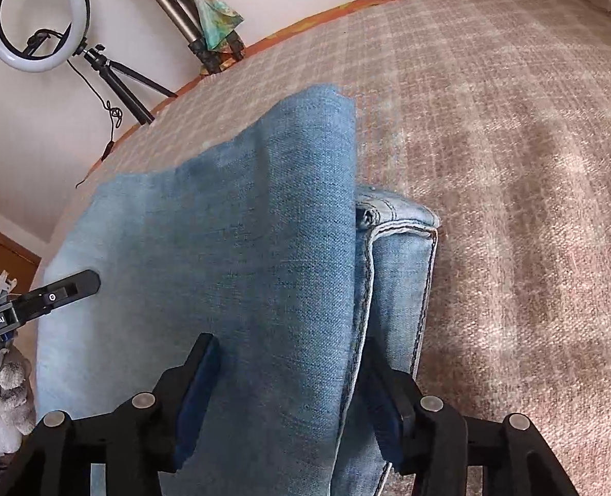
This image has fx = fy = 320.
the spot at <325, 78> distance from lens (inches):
10.2
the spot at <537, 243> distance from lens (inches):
4.1
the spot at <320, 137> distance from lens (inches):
4.2
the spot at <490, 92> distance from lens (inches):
6.2
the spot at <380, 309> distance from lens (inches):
4.1
